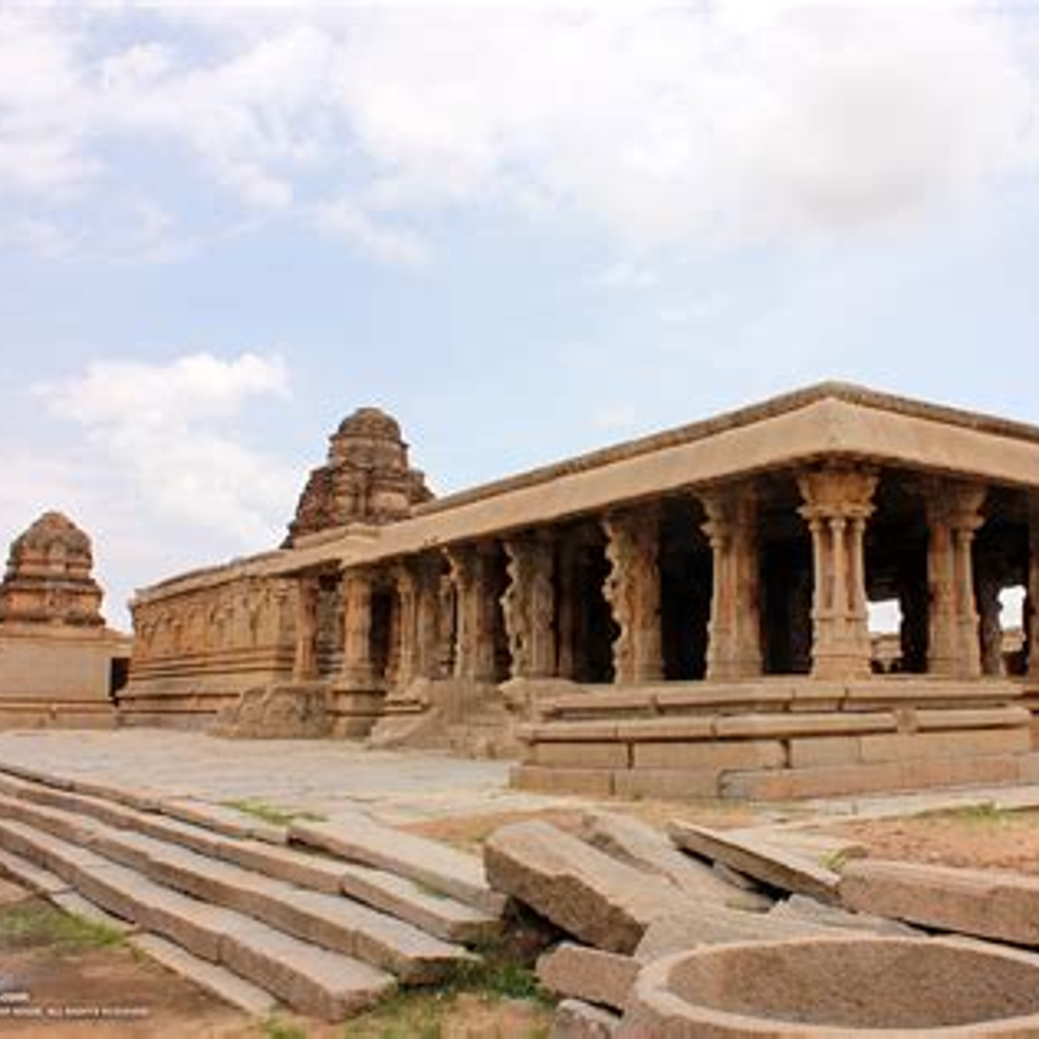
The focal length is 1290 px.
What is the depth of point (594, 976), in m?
4.109
